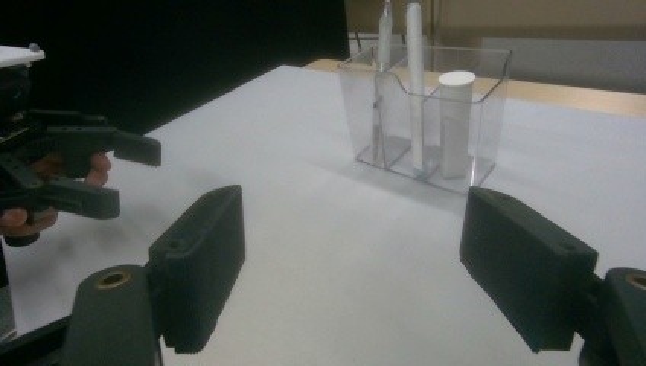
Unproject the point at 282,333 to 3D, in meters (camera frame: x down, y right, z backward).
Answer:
(0.098, -0.026, -0.215)

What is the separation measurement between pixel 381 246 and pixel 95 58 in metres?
1.015

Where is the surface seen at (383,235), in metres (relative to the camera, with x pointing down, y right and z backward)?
(0.042, 0.048, -0.264)

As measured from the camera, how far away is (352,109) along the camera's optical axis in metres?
0.310

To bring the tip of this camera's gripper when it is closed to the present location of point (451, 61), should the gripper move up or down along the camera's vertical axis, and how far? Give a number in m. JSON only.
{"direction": "up", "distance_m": 0.110}

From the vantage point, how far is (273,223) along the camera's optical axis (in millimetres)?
301

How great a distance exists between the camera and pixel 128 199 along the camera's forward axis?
0.380m

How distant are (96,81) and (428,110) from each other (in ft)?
3.304

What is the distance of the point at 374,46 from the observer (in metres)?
0.325

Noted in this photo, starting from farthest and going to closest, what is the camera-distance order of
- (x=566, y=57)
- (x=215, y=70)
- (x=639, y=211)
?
(x=566, y=57) > (x=215, y=70) > (x=639, y=211)

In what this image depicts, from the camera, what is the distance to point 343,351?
19.8 centimetres

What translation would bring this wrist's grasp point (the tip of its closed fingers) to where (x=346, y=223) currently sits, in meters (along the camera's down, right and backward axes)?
(0.028, 0.012, -0.171)

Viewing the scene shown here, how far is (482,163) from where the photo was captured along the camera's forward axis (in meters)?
0.271

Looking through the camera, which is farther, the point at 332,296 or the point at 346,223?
the point at 346,223

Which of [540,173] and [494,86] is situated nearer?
[494,86]

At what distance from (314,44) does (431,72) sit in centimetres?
122.8

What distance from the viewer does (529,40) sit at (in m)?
1.830

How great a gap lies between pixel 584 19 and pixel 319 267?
1.676 metres

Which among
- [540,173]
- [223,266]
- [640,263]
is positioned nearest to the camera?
[223,266]

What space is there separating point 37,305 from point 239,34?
3.633ft

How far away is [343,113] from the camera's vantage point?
1.466 feet

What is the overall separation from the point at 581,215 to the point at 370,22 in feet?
6.160

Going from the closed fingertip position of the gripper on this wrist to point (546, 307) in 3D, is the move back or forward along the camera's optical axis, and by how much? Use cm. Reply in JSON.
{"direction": "back", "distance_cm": 4.5}

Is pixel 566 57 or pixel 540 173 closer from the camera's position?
pixel 540 173

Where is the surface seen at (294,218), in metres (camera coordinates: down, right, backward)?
(0.032, -0.025, -0.300)

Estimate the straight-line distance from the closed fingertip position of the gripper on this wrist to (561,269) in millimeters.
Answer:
62

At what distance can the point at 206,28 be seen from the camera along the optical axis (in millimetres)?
1095
